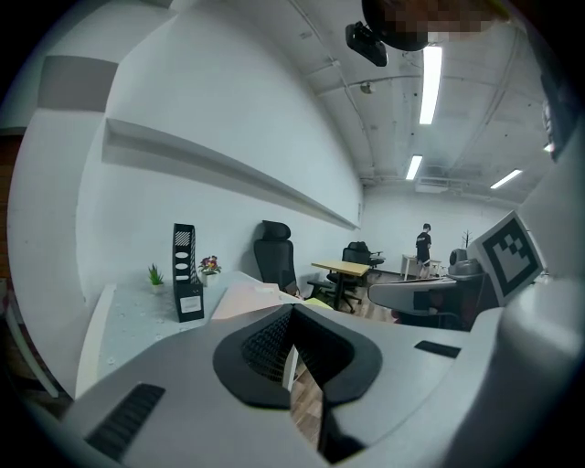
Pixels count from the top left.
<question>Depth check: which is nearer the camera, the point at (228, 115) or the point at (380, 122)?</question>
<answer>the point at (228, 115)</answer>
<question>Estimate the true distance between the point at (228, 115) and the point at (316, 237). Use m.</question>
<answer>1.80 m</answer>
<question>Taking 2 m as the threshold, is the point at (288, 135) beyond it from the camera? True or false?</question>
<answer>false</answer>
<question>What depth would a depth sensor at the camera report for the point at (360, 140) (m)?</question>
<answer>2.42 m</answer>
<question>How much is the distance from the point at (380, 122) to the point at (360, 140) (m)?</question>
<answer>0.55 m</answer>
<question>How far is the point at (413, 244) from where the picture was taken (m)?</question>
<answer>3.45 m</answer>
<question>How far does the camera sit from the point at (316, 237) (m)?</question>
<answer>2.08 m</answer>
